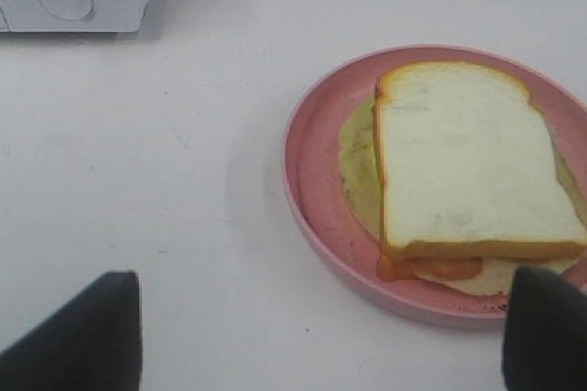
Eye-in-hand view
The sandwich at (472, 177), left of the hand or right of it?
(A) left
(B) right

B

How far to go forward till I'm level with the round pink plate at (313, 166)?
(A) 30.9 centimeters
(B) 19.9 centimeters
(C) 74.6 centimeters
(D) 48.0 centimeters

A

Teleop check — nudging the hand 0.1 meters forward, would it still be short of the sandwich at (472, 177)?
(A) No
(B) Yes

B

